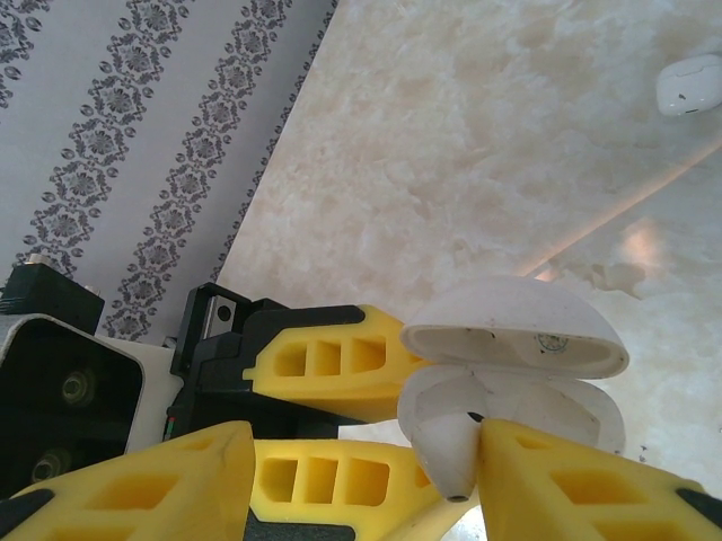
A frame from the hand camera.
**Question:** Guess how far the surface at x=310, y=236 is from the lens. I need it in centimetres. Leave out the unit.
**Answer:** 59.0

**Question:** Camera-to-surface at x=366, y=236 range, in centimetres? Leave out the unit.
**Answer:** 53.3

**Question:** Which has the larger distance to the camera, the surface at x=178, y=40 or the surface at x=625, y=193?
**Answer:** surface at x=178, y=40

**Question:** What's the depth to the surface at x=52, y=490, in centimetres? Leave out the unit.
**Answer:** 6.4

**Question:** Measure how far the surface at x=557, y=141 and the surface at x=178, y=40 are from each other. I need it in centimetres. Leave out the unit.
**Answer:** 51.7

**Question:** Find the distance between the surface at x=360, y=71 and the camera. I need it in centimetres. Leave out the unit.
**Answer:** 61.6

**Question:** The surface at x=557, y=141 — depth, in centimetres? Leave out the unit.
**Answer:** 42.1

